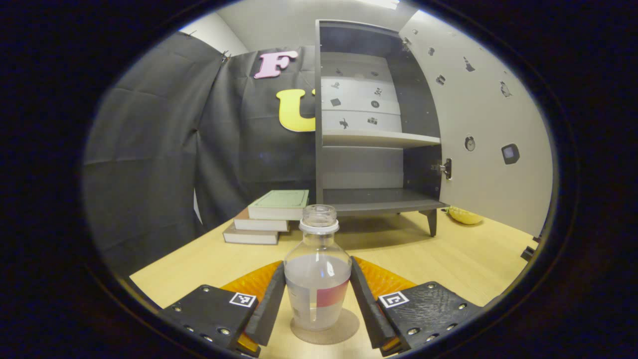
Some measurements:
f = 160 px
> Going by depth from the camera, is pixel (385, 232) the nearer one relative to the cabinet at pixel (369, 124)? Answer yes or no.
Yes
> Which is the far one, pixel (219, 117) or pixel (328, 298)?
Pixel (219, 117) sits farther back.
> In this image, is pixel (320, 300) over 200 millimeters away from the camera? Answer yes or no.
No
> how far away is pixel (276, 234) from the camera in this shot
Roughly 430 millimeters from the viewpoint.
> What distance separates pixel (351, 81) from the camera?
Looks like 610 millimeters.
> Tell me how far into the scene pixel (256, 111) sits, measured from the camera.
Somewhere near 790 millimeters.
